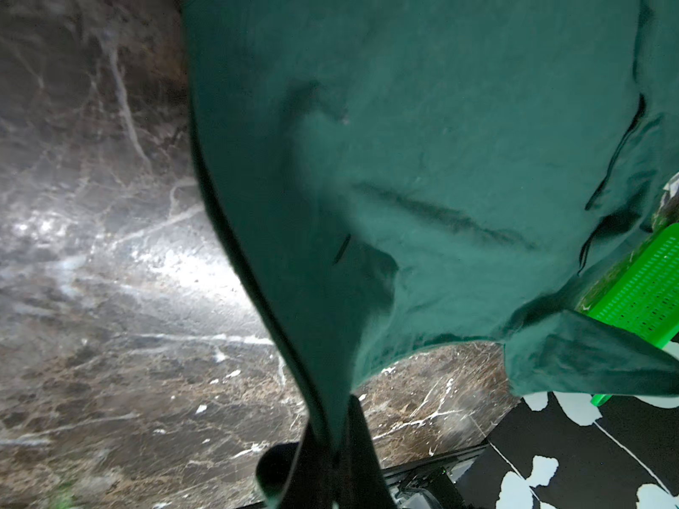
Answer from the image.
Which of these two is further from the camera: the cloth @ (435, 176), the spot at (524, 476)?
The spot at (524, 476).
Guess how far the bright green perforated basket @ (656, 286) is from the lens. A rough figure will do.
About 525 millimeters.
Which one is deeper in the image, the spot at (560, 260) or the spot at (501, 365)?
The spot at (501, 365).
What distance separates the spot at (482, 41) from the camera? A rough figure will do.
About 141 millimeters.
